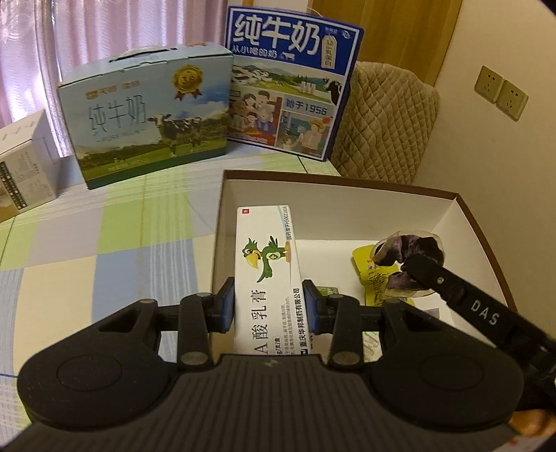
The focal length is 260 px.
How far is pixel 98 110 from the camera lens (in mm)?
297

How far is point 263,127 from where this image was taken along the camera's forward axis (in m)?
0.489

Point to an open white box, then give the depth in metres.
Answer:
(347, 194), 0.314 metres

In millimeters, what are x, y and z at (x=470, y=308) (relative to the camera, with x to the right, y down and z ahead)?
(111, 48, 107)

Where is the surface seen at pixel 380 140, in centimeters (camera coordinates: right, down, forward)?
(30.8, -22.9, 66.3)

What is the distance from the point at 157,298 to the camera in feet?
0.950

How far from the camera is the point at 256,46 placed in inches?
14.57

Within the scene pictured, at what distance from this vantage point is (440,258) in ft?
0.596

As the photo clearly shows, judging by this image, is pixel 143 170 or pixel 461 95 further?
pixel 461 95

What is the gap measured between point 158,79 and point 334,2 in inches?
15.66

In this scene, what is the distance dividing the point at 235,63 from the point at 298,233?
0.318 metres

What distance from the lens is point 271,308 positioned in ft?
0.396

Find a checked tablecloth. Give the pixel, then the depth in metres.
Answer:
(104, 250), 0.317 metres

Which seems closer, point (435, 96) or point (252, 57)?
point (252, 57)

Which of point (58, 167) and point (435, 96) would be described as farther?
point (435, 96)

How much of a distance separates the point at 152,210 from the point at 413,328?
38.8 cm

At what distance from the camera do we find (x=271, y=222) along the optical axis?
6.24 inches

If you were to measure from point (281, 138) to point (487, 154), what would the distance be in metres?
0.614

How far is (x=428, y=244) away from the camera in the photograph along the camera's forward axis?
0.191 metres
